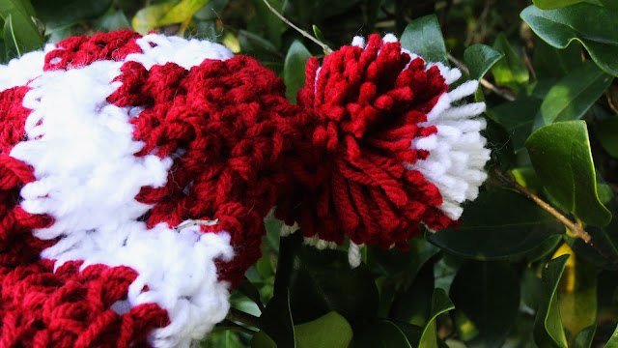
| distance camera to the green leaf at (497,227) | 14.2 inches |
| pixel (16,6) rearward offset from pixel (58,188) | 3.5 inches |
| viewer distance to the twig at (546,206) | 14.0 inches |
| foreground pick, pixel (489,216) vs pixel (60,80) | pixel (60,80) |
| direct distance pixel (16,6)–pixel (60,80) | 3.3 inches |
